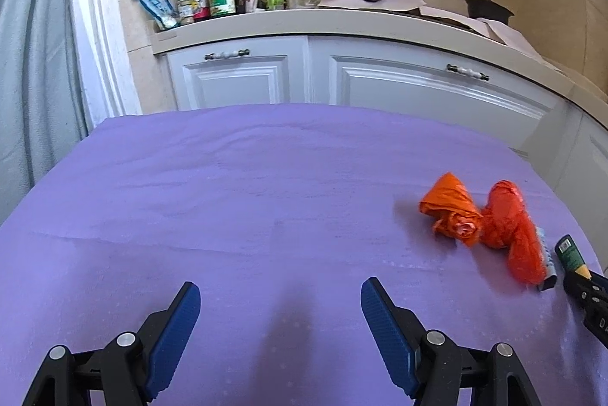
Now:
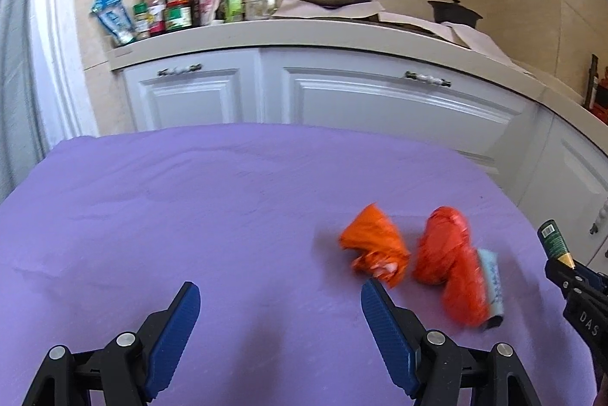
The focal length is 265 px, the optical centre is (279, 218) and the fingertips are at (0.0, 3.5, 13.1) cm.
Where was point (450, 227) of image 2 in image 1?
[511, 197]
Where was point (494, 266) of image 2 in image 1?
[543, 238]
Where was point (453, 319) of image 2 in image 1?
[517, 278]
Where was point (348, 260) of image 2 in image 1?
[429, 224]
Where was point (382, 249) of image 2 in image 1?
[461, 211]
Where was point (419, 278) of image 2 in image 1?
[487, 241]
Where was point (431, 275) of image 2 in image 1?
[498, 238]
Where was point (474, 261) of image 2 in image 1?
[533, 226]
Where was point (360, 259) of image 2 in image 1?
[440, 221]
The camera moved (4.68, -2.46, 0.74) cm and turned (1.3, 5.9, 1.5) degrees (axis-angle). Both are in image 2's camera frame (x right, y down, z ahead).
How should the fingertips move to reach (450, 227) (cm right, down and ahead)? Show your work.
In image 1: (511, 197)
Lens distortion: too large to triangulate
Depth ≈ 16.2 cm
Right of the camera ≈ 12.3 cm
Down from the camera ≈ 0.7 cm
Offset = (right, down, depth) − fingertips = (12.3, 0.7, 16.2) − (0.0, 3.5, 13.1) = (12.3, -2.8, 3.1) cm
Between the fingers? no
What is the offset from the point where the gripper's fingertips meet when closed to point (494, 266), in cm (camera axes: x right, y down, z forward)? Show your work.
In image 1: (543, 238)
Lens distortion: too large to triangulate
Depth ≈ 16.9 cm
Right of the camera ≈ 18.5 cm
Down from the camera ≈ 4.1 cm
Offset = (right, down, depth) − fingertips = (18.5, 4.1, 16.9) − (0.0, 3.5, 13.1) = (18.5, 0.6, 3.8) cm
Between the fingers? no
